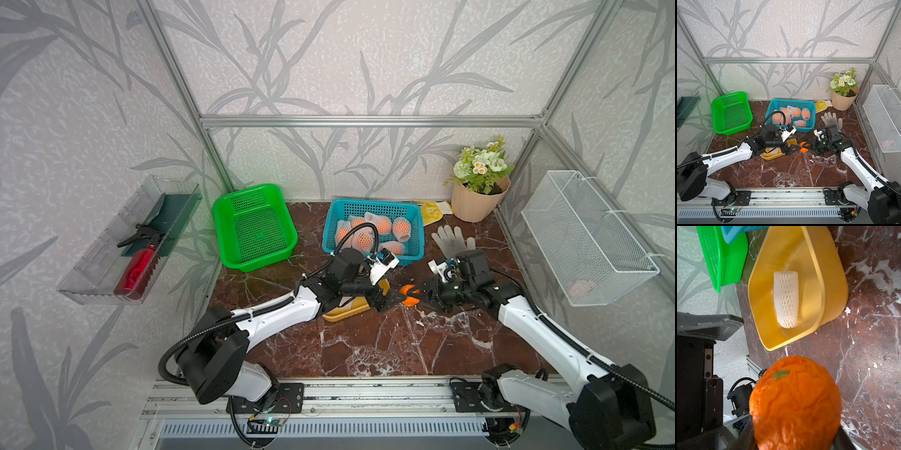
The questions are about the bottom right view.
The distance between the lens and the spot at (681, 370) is 147 mm.
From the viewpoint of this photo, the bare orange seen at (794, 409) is 68 mm away.
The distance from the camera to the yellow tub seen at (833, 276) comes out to 175 mm.
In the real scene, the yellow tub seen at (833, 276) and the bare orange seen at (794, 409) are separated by 156 mm, point to point.
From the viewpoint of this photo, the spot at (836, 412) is 74 mm away.
